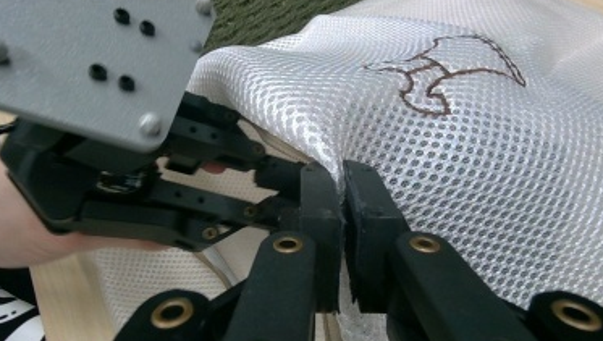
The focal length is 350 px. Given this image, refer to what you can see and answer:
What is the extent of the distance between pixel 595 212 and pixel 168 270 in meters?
0.258

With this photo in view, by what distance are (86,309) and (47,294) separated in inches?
1.51

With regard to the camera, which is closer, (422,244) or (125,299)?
(422,244)

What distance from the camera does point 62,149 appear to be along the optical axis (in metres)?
0.133

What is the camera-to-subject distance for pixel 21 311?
0.273 m

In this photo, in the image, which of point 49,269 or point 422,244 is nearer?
point 422,244

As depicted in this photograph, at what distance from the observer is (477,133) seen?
6.24 inches

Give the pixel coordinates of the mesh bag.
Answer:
[464,160]

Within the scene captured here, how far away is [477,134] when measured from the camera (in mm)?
158

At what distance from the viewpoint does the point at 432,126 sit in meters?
0.157

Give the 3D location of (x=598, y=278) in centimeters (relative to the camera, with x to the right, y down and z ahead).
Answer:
(14.4, 5.2, 16.8)

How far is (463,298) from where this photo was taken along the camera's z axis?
2.20 inches

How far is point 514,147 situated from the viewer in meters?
0.162

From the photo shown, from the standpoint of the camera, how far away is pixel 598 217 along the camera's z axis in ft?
0.556

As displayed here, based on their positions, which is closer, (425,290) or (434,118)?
(425,290)

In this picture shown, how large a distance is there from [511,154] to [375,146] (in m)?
0.069

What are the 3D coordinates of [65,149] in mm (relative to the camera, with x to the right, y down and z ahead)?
(-89, -8, 132)

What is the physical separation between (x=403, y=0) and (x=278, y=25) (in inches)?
5.61
